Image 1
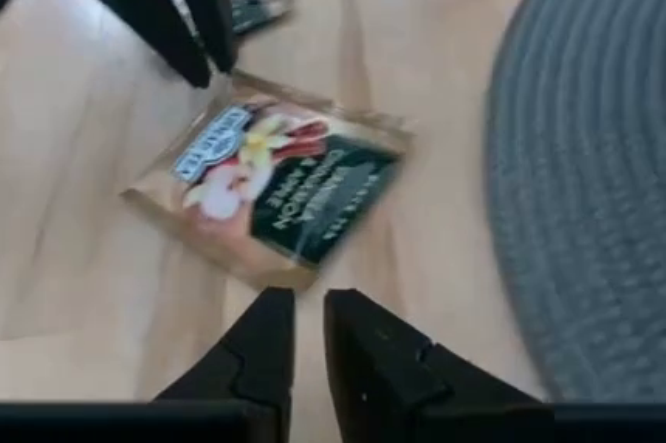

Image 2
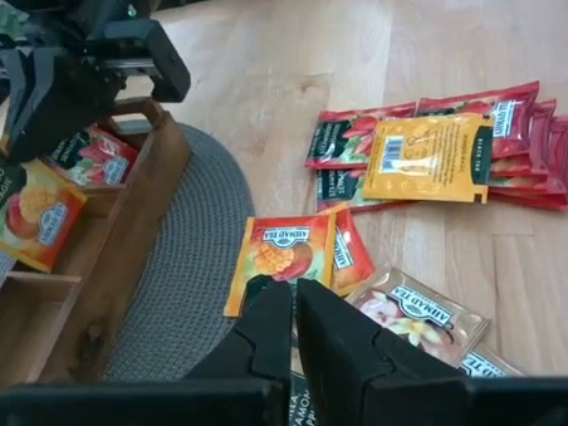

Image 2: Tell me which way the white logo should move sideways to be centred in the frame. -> Left.
